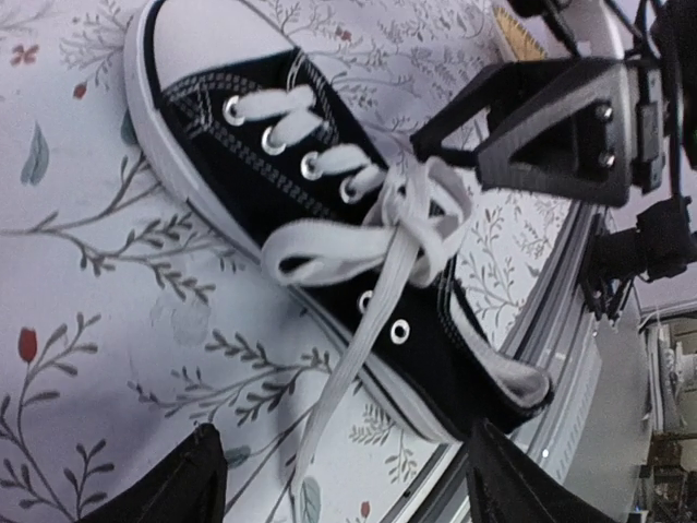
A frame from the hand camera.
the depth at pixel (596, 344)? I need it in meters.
0.371 metres
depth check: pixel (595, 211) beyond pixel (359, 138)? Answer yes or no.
yes
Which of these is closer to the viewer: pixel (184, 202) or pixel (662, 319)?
pixel (184, 202)
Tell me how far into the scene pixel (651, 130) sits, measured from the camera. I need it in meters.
0.121 metres
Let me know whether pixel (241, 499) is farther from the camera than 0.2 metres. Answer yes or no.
no
